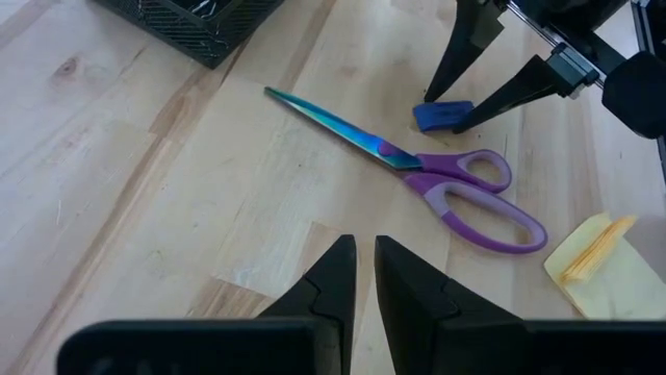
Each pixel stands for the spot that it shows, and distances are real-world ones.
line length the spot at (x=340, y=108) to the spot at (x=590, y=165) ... 21 cm
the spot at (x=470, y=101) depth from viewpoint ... 25 cm
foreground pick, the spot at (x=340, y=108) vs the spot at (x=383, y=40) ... the spot at (x=340, y=108)
